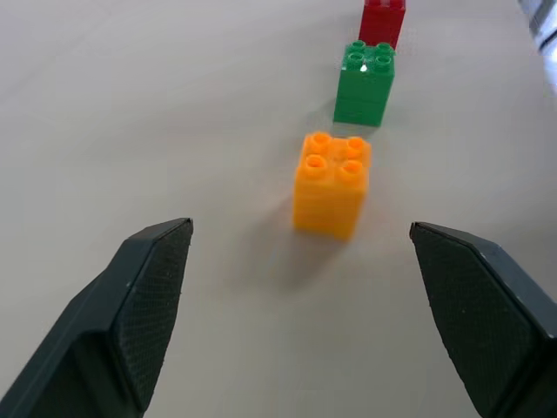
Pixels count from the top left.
Of the spot at pixel x=387, y=119 and the spot at pixel x=283, y=226, the camera is closer to the spot at pixel x=283, y=226.
Subtracting the depth of the spot at pixel x=130, y=263 from that of the spot at pixel x=358, y=92 gives 0.16 m.
The spot at pixel x=387, y=119 and the spot at pixel x=358, y=92 are 0.04 m apart.
The depth of the spot at pixel x=144, y=299 is 0.07 m.
In this image, the depth of the spot at pixel x=169, y=327 is roughly 0.08 m.
The image puts the spot at pixel x=172, y=259 at a depth of 0.08 m.
